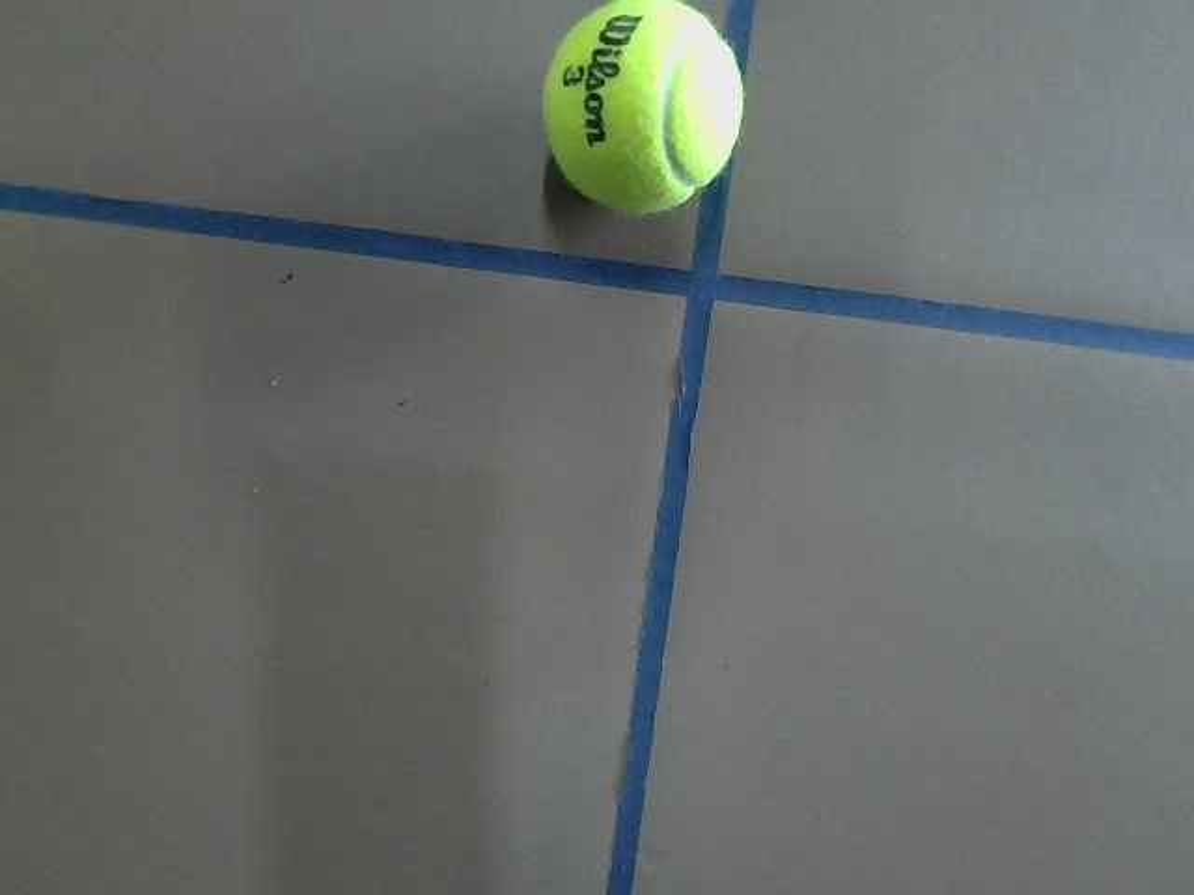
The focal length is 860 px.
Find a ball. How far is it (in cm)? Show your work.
Pixel: (644, 82)
Edge pixels: (543, 107), (741, 107)
Size in the image = 741 - 543 = 198 px
Actual size ~ 6.4 cm
Depth = focal length * actual size / size in the image = 860 * 6.4 / 198 = 27.8 cm
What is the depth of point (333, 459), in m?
0.337
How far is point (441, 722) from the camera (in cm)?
34.4
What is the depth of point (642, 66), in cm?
26.1
